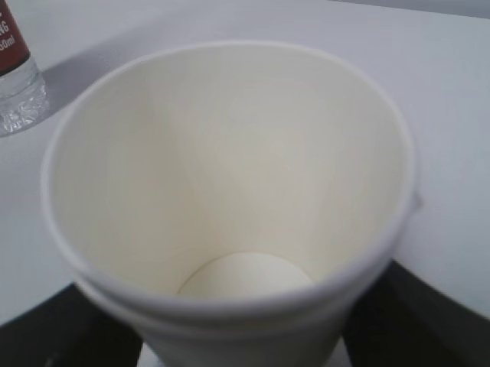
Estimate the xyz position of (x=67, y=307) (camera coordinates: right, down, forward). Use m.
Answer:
(-0.036, 0.027, 0.075)

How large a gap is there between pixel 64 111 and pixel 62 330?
8.88 inches

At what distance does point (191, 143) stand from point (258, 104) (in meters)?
0.03

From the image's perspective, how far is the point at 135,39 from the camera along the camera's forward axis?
34.5cm

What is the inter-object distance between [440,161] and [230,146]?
4.91 inches

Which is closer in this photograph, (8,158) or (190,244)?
(190,244)

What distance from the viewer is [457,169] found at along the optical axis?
18.7 centimetres

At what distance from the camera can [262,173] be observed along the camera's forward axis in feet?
0.42

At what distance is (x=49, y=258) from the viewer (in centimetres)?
16.8

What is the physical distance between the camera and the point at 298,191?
12.5 cm

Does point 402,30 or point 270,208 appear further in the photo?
point 402,30

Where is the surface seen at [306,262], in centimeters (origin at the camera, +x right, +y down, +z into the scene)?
(2.3, 3.5, 14.2)

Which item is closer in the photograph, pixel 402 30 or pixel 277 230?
pixel 277 230

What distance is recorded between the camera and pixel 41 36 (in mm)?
369

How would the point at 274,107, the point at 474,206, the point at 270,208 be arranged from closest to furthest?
the point at 274,107 → the point at 270,208 → the point at 474,206

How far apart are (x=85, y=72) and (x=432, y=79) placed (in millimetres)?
259

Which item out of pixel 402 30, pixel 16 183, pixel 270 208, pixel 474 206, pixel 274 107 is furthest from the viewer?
pixel 402 30

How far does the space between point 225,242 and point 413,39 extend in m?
0.24

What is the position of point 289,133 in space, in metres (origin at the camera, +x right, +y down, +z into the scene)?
(0.013, -0.011, 0.114)

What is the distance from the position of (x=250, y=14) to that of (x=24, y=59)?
0.21 m

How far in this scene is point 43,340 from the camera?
2.59 inches

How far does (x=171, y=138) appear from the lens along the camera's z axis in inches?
4.52

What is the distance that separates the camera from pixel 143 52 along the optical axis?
12.67 inches
